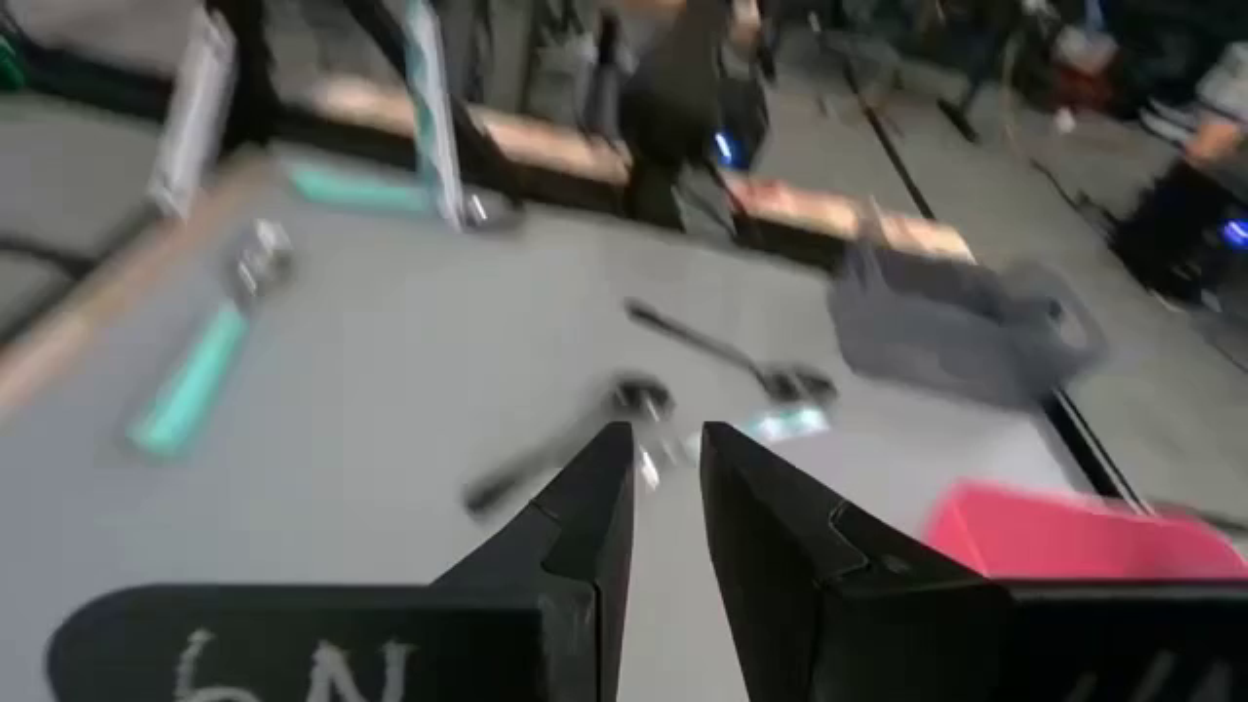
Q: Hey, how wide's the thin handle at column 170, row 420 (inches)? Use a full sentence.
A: The true width of the thin handle at column 170, row 420 is 1.0 in.
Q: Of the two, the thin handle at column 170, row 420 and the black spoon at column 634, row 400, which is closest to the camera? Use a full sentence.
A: For the thin handle at column 170, row 420 versus the black spoon at column 634, row 400, closer to the camera is the thin handle.
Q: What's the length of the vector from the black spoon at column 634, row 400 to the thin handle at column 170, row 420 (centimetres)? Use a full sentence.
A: distance from the black spoon at column 634, row 400 to the thin handle at column 170, row 420 is roughly 26.7 cm
